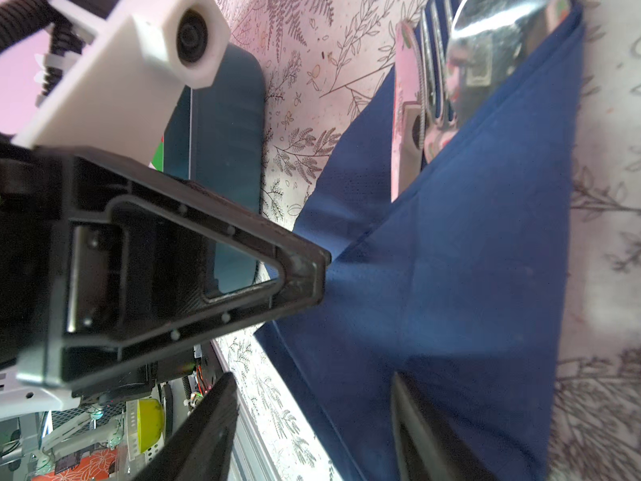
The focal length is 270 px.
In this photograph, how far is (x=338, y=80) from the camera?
0.166 meters

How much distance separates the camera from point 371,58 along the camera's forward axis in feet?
0.473

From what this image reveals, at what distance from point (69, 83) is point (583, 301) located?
0.172 m

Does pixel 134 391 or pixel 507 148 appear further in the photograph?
pixel 134 391

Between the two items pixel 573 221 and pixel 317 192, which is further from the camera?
pixel 317 192

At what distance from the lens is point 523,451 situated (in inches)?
3.60

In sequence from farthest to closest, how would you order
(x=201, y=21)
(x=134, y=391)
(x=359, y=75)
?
(x=134, y=391) → (x=359, y=75) → (x=201, y=21)

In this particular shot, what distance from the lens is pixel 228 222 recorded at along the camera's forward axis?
8.2 centimetres

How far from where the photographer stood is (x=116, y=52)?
0.295 ft

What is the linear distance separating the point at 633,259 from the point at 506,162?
3.9 centimetres

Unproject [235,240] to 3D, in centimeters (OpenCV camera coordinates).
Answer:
(-2.7, 0.0, 8.4)

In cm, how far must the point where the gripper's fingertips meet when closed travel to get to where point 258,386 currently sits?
20.0

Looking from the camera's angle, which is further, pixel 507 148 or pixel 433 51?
pixel 433 51

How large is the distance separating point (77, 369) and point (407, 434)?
0.096m

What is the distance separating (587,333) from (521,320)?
1.5 centimetres

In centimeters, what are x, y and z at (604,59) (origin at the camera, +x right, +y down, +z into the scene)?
(8.0, -4.8, 7.7)

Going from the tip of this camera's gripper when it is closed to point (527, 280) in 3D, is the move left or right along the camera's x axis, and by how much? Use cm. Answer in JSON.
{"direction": "right", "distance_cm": 6.9}

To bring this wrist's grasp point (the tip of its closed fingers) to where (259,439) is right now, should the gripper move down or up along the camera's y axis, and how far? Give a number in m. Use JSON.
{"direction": "down", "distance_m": 0.133}

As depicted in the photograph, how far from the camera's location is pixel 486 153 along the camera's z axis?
94mm

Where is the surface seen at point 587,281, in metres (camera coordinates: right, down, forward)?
(0.078, 0.011, 0.081)

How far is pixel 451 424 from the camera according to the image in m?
0.103

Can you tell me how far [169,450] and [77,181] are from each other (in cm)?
6.8

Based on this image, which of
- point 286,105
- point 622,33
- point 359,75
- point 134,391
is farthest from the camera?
point 134,391

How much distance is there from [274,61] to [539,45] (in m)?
0.205

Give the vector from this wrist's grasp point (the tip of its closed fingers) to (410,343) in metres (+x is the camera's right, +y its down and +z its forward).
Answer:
(0.041, -0.008, 0.021)

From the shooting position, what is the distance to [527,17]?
8.7 cm

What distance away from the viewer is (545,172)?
0.275ft
